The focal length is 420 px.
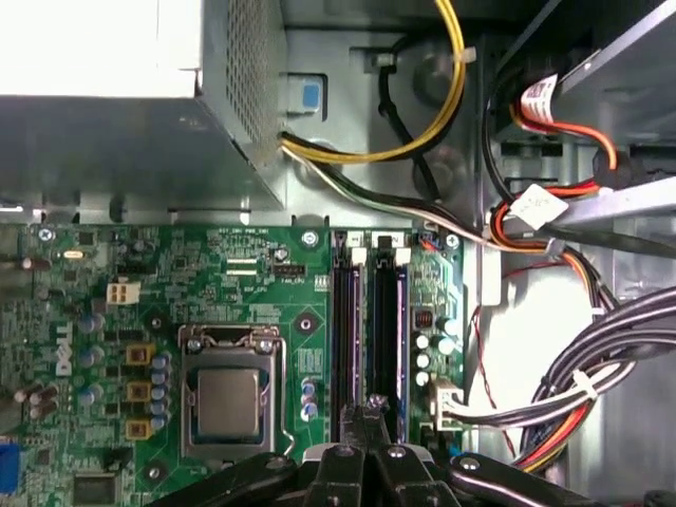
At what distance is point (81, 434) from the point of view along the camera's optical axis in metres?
0.21

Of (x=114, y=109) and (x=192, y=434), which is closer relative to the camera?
(x=114, y=109)

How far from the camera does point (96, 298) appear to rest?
205 millimetres

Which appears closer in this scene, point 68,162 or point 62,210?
point 68,162

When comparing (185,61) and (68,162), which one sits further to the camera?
(68,162)

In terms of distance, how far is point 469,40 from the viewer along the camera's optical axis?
22.3 centimetres

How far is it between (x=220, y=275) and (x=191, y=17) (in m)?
0.15

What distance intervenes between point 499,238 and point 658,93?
0.08 metres

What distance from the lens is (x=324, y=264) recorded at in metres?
0.21

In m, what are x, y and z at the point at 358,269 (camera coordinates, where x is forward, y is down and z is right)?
(0.205, 0.005, 0.011)

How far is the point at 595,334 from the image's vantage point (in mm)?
164

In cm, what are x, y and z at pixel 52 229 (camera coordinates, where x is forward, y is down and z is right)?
(21.0, -1.5, -14.4)

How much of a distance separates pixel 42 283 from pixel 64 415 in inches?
2.65

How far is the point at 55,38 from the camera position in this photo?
0.232 feet

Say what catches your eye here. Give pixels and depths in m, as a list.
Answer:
- ram (351, 339): 0.208 m

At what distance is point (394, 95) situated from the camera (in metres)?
0.23

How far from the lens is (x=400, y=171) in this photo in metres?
0.23

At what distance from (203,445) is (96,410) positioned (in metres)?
0.06
